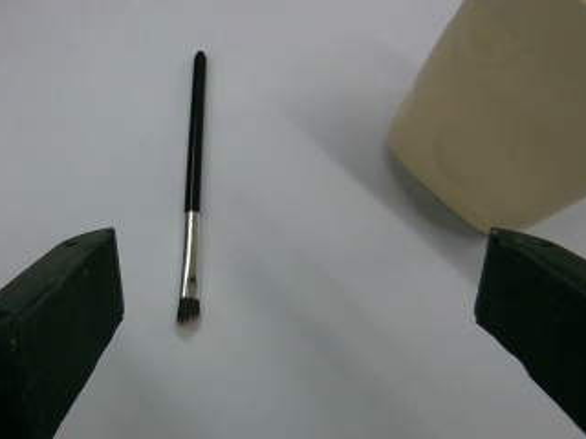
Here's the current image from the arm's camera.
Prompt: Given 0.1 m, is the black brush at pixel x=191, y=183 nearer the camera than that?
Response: no

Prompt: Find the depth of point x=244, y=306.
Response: Depth: 17.4 cm.

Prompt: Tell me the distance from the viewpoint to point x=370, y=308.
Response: The camera is 18.2 cm from point x=370, y=308.

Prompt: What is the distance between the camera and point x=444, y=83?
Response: Depth: 15.8 cm.

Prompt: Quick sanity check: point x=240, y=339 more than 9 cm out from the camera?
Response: yes

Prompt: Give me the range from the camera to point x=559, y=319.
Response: About 7.6 cm from the camera.

